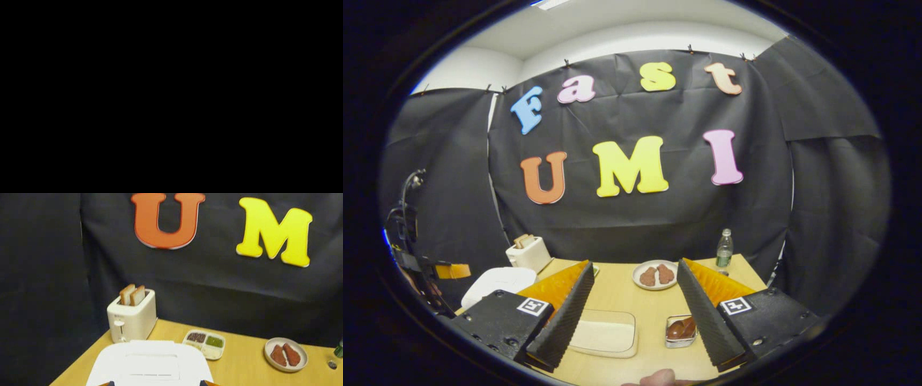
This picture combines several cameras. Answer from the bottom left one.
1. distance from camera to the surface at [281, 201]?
Around 22.2in.
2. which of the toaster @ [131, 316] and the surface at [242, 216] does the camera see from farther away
The surface at [242, 216].
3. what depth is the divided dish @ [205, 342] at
Around 23.2in.
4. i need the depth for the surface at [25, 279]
Around 21.1in.
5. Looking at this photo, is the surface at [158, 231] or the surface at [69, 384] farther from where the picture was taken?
The surface at [158, 231].
